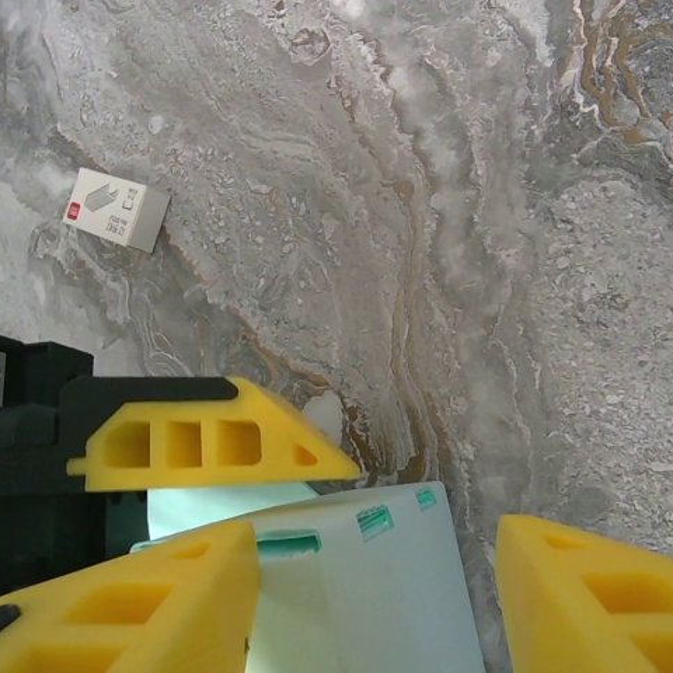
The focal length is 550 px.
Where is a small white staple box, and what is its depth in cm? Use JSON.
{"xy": [124, 211], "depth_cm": 25.7}
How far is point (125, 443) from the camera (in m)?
0.129
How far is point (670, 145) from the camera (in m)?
0.167
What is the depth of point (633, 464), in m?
0.161
